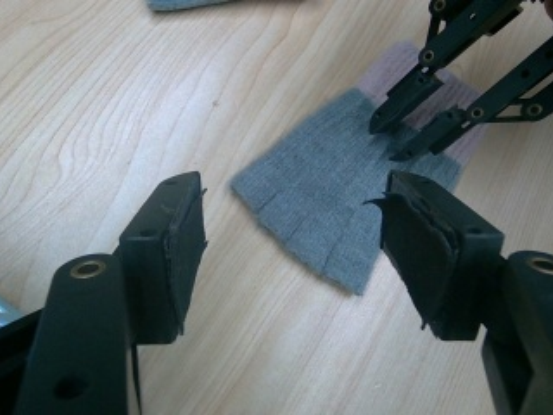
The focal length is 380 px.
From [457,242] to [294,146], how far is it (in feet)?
0.505

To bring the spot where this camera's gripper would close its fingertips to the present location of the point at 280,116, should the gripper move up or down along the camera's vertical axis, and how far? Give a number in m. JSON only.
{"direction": "up", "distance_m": 0.051}

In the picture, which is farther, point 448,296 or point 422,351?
point 422,351

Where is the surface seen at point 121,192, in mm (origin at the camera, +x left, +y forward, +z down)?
(84, 203, -8)

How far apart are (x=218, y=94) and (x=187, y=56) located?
0.109 ft

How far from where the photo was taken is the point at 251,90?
234 millimetres

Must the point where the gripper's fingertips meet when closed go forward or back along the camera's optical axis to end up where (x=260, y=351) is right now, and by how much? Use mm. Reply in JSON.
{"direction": "forward", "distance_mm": 82}

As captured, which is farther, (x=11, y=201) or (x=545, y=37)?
(x=545, y=37)

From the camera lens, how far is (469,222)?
81 mm

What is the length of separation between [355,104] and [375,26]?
71 millimetres

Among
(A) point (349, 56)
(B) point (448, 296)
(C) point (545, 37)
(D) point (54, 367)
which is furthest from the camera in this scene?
(C) point (545, 37)

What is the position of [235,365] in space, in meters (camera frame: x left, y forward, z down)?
(0.020, 0.187, 0.079)

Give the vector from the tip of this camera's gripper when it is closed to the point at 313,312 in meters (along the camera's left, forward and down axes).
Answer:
(-0.017, 0.093, 0.060)

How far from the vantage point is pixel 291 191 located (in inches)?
8.41

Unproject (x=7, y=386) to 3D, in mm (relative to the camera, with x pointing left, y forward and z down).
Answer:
(45, 62, 30)

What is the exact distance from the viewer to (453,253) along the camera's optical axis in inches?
3.07

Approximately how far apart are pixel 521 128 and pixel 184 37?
0.769 ft

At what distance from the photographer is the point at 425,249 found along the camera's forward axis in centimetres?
8.8

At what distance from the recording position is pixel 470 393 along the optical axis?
201 mm

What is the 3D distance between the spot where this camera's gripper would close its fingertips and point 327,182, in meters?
0.115

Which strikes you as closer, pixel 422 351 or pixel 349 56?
pixel 422 351

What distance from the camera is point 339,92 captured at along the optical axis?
244 mm

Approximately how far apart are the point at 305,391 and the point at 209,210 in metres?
0.106

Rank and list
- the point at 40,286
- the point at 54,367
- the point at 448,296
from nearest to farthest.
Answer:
the point at 54,367, the point at 448,296, the point at 40,286

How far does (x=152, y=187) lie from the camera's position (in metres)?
0.206

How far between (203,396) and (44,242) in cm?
11.2

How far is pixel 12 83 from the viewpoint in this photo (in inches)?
8.33
